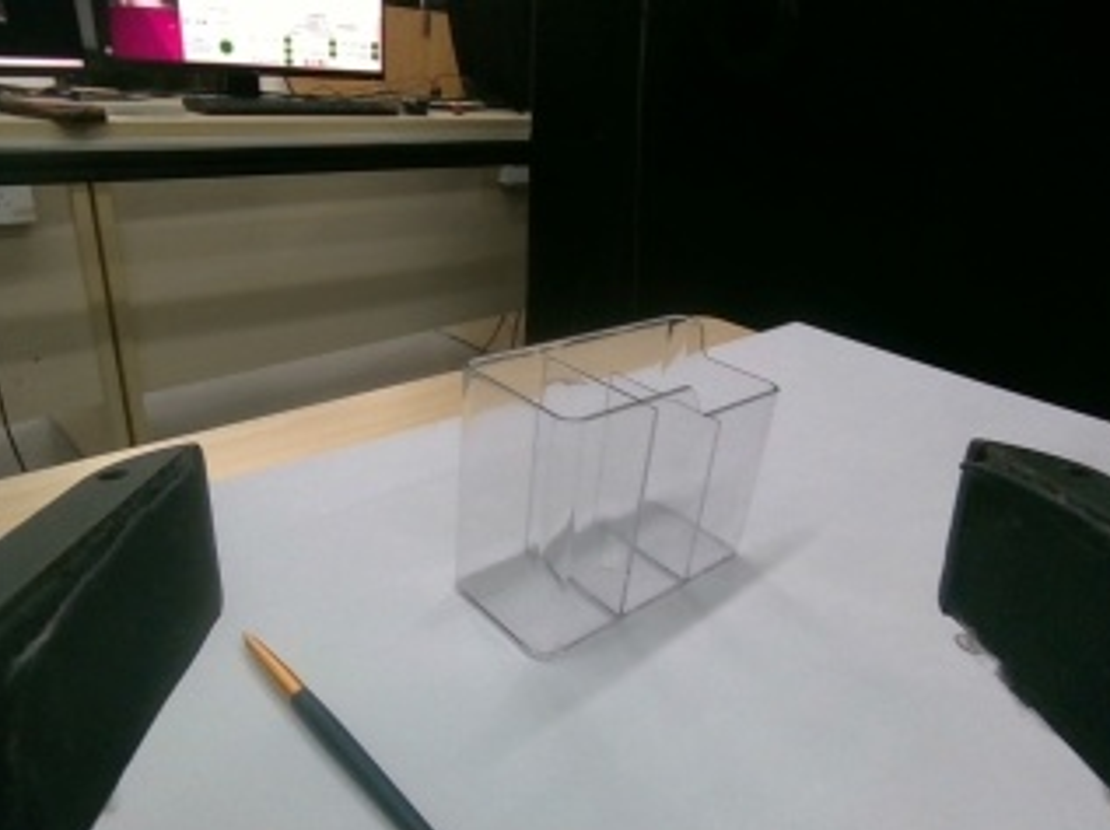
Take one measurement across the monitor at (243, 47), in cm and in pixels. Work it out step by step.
Real size ≈ 62.1 cm
Opposite edges: (99, 47), (383, 47)
Size in the image = 383 - 99 = 284 px
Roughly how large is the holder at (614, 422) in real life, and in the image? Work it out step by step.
Real size ≈ 12.3 cm
Opposite edges: (611, 620), (621, 326)
Size in the image = √((621 - 611)² + (620 - 326)²) = 294 px
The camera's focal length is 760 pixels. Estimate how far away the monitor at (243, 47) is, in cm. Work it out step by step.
Depth = focal length · real size / size in the image = 760 · 62.1 / 284 = 166.2 cm
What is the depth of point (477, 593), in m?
0.30
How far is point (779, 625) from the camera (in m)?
0.31
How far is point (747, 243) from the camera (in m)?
1.43
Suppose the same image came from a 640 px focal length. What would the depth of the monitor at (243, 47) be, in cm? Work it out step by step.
Depth = focal length · real size / size in the image = 640 · 62.1 / 284 = 139.9 cm
